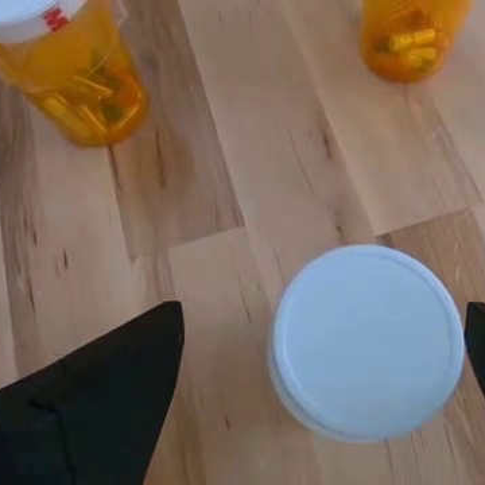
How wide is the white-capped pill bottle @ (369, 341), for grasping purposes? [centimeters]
It measures about 3.5 centimeters.

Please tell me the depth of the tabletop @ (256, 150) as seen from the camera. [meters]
0.172 meters from the camera.

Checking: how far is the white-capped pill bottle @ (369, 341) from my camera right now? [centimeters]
Its depth is about 7.9 centimeters.

